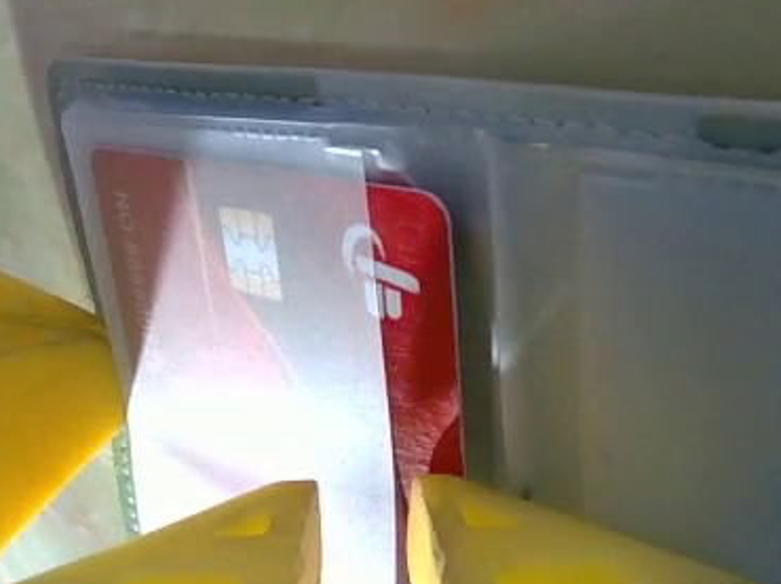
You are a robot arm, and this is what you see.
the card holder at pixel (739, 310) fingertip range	49 millimetres.
